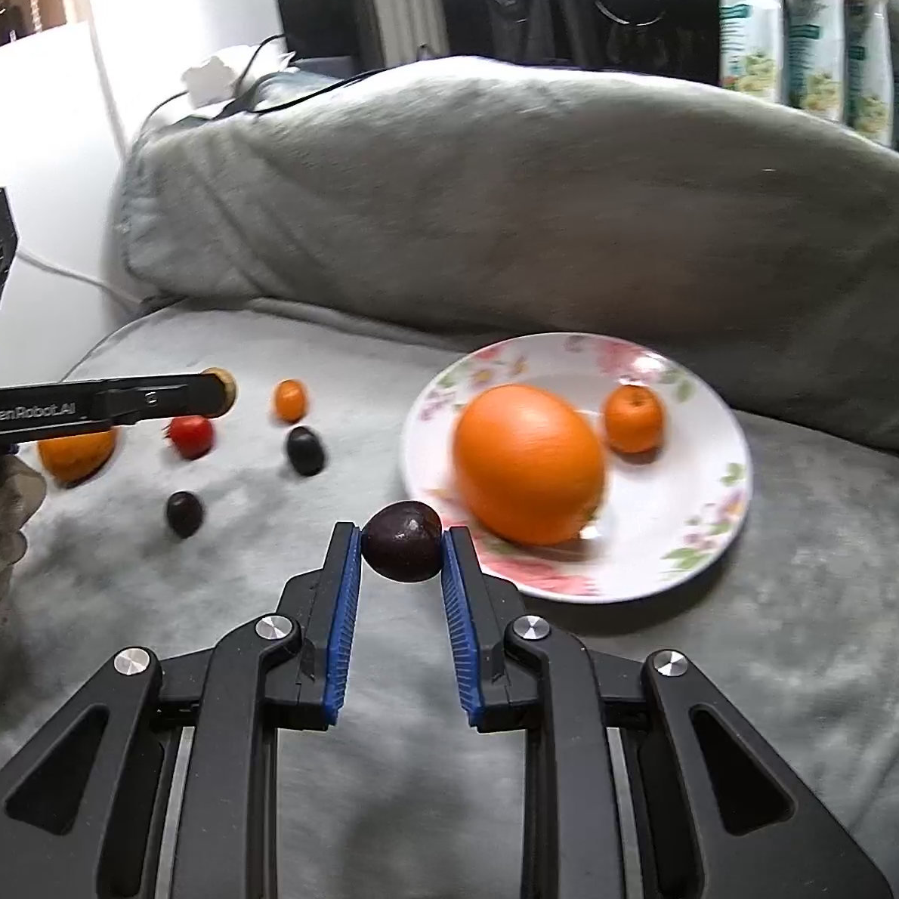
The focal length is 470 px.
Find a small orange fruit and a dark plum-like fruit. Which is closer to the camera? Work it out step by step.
Small orange fruit: pixel (633, 416), depth ≈ 22.0 cm
Dark plum-like fruit: pixel (402, 539), depth ≈ 11.9 cm
Compare the depths: 11.9 < 22.0
Closer: dark plum-like fruit
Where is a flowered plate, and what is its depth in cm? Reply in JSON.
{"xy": [671, 515], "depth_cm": 19.3}
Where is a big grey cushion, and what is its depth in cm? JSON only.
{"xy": [109, 579], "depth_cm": 22.5}
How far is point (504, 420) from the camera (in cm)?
18.7
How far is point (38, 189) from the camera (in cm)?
33.8
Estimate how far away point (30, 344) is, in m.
0.386
